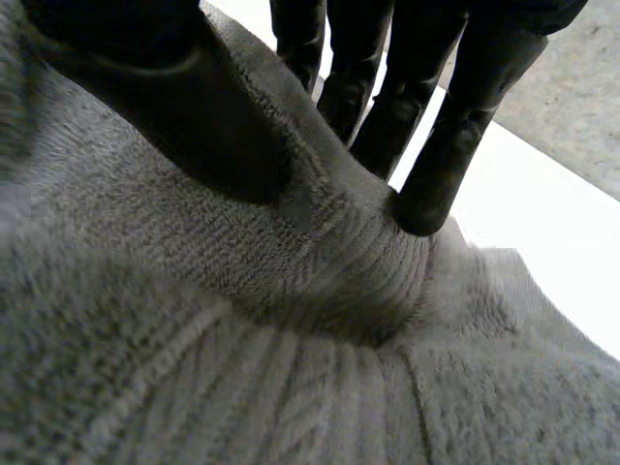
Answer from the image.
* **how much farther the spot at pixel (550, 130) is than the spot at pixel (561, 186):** 0.070 m.
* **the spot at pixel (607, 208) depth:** 0.463 m.
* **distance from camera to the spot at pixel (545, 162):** 0.508 m.
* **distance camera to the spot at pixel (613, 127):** 0.488 m.
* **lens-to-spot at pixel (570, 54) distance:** 0.501 m.
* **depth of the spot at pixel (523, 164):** 0.474 m.
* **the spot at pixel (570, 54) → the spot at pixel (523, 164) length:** 0.171 m.
